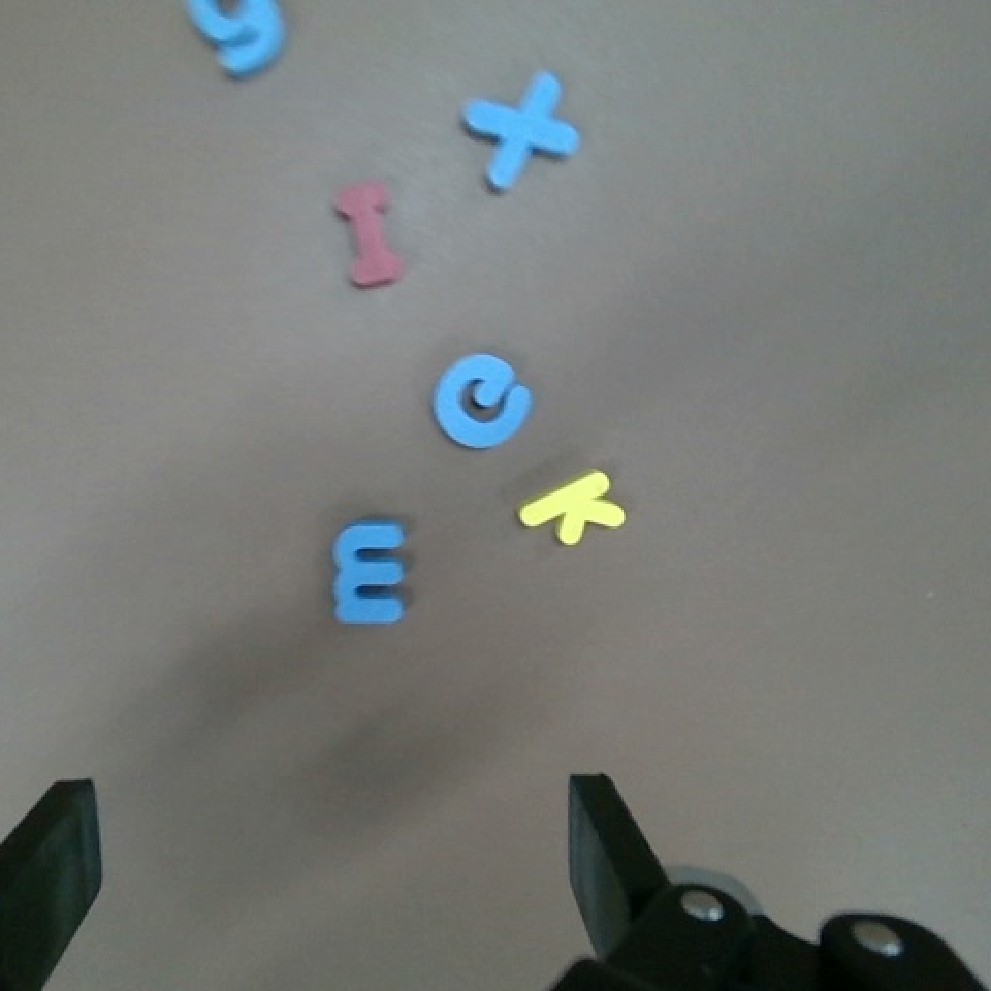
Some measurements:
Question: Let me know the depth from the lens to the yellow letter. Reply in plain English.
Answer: Depth: 28.5 cm.

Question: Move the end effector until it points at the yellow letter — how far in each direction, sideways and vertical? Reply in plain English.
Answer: Move 7.8 cm right and 4.3 cm up to align with the yellow letter.

